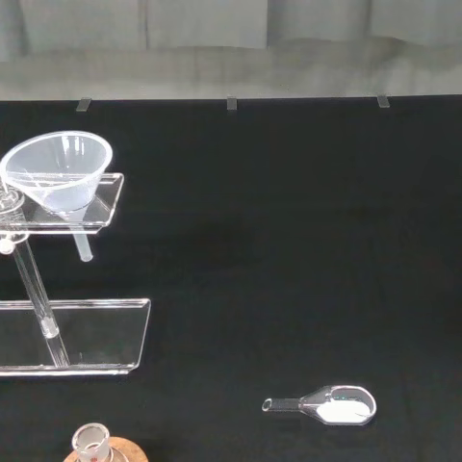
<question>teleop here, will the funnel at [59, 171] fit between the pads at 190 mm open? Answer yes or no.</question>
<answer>yes</answer>
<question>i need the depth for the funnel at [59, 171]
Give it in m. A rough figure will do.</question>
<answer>0.52 m</answer>
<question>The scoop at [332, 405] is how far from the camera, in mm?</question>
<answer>560 mm</answer>
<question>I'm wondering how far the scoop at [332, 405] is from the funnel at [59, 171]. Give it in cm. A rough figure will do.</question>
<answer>33 cm</answer>
